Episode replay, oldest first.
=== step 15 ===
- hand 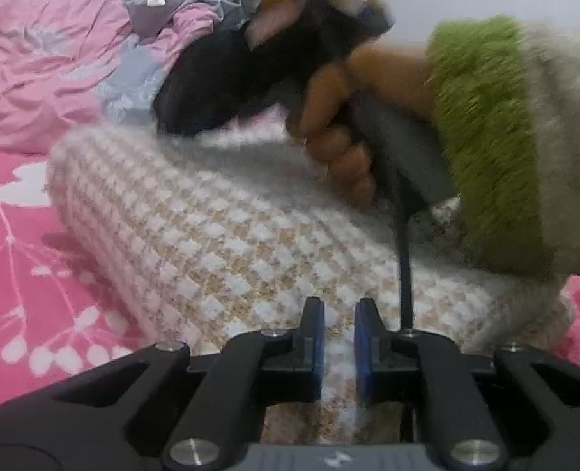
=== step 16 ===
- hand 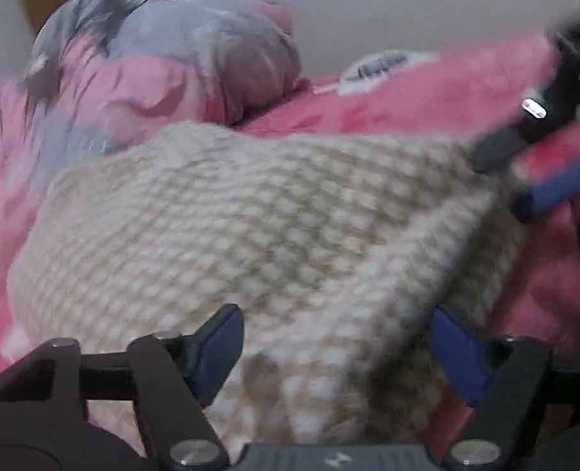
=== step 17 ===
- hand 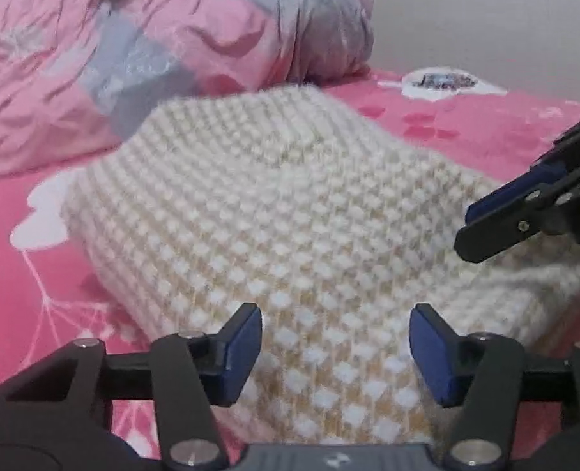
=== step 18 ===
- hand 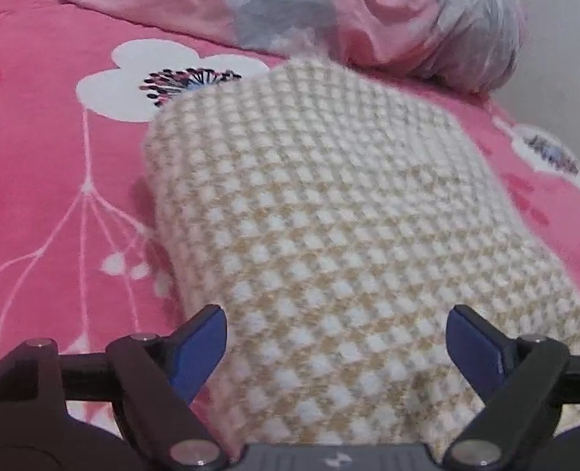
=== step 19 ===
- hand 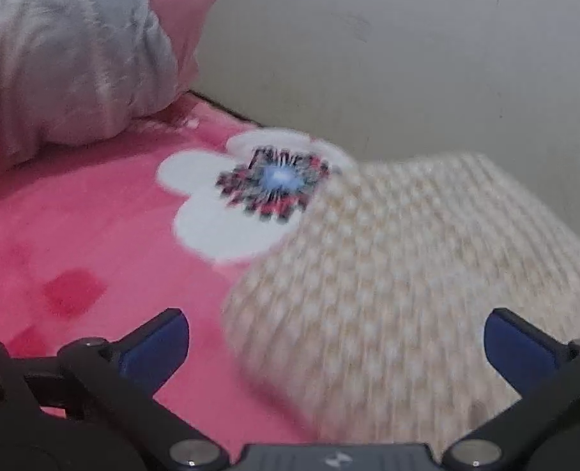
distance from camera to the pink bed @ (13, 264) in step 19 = 33.5 cm
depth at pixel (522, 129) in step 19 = 97.8 cm
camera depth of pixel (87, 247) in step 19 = 36.1 cm
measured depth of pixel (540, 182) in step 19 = 99.3 cm
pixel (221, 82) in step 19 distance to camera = 172.6 cm
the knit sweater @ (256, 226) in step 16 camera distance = 22.1 cm
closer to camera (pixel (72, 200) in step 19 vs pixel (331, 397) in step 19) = pixel (331, 397) in step 19
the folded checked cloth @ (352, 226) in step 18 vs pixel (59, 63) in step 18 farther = pixel (59, 63) in step 18
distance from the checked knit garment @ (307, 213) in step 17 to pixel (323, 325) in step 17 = 7.2 cm
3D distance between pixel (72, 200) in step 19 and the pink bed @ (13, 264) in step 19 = 9.4 cm
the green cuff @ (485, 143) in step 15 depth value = 17.3 cm
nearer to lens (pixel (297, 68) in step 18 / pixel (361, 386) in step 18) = pixel (361, 386) in step 18
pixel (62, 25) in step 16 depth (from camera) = 86.1 cm
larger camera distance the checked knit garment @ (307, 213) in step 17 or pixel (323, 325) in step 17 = the checked knit garment @ (307, 213) in step 17
